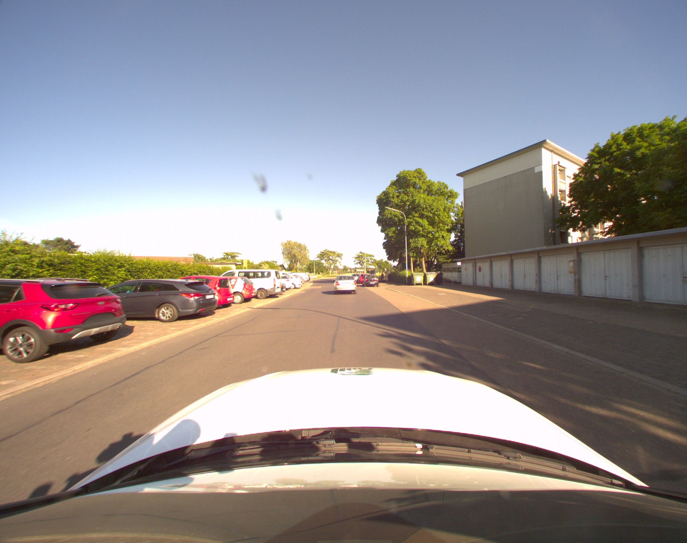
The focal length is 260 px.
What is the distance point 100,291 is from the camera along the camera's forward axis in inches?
232

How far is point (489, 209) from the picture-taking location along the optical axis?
36.2m

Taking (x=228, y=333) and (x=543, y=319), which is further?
(x=543, y=319)

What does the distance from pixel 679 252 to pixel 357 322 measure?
40.5ft

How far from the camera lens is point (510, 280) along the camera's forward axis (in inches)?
768

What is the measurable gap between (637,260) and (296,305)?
1514cm

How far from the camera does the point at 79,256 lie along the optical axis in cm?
1146

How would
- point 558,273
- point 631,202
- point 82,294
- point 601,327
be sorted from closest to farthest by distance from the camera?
1. point 82,294
2. point 601,327
3. point 558,273
4. point 631,202

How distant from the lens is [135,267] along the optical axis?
14537 mm

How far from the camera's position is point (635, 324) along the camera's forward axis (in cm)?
668

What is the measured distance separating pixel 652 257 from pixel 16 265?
24.0 m

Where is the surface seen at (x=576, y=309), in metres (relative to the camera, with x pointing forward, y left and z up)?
(9.51, -8.43, -1.45)

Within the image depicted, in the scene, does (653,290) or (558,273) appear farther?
(558,273)

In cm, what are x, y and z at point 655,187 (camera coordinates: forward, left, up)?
(1715, -2051, 543)

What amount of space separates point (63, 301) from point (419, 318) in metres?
8.66

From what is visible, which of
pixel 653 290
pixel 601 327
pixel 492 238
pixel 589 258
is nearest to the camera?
pixel 601 327

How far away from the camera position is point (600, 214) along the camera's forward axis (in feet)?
89.2

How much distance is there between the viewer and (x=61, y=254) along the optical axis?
36.9 feet

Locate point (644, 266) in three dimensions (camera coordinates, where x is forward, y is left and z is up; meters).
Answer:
(10.74, -12.37, 0.12)

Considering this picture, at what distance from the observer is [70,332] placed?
502 centimetres

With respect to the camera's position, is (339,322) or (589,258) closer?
(339,322)

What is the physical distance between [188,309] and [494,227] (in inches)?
1492

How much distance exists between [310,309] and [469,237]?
34773mm
